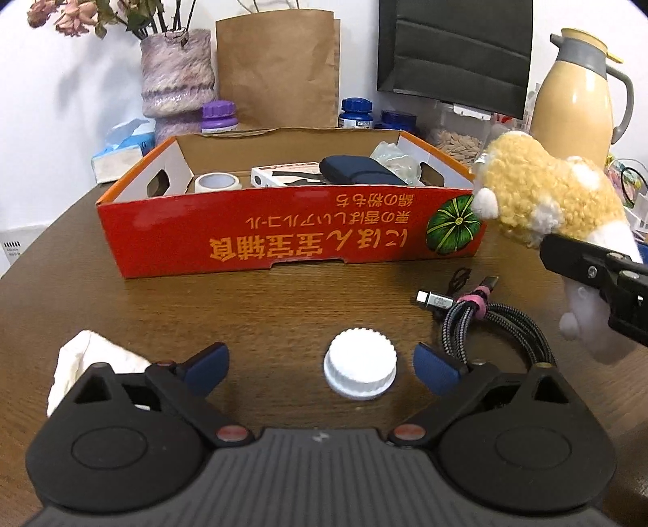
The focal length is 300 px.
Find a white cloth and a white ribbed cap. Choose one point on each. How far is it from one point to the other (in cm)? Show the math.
White cloth: pixel (88, 348), depth ≈ 14.6 cm
White ribbed cap: pixel (361, 357), depth ≈ 15.6 cm
Difference across the image ≈ 17.0 cm
Depth difference = 15.6 − 14.6 = 1.0 cm
Distance = √(difference across the image² + depth difference²) = √(17.0² + 1.0²) = 17.0 cm
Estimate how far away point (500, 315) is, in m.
0.191
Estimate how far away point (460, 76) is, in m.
0.377
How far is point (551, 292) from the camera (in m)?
0.230
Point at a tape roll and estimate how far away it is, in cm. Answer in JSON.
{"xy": [214, 182], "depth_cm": 31.7}
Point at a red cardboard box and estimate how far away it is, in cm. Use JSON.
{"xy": [160, 227], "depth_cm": 19.4}
